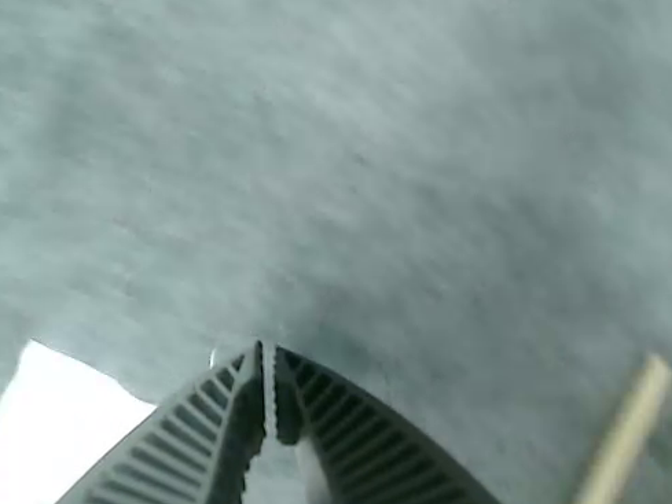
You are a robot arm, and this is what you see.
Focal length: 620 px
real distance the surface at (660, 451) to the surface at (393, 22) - 12.5 cm.
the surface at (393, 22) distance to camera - 15.4 cm.
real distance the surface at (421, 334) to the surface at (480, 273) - 2.1 cm.
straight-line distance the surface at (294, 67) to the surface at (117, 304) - 7.2 cm.
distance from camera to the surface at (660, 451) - 15.7 cm.
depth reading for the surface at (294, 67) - 15.2 cm.
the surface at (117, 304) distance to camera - 14.9 cm.
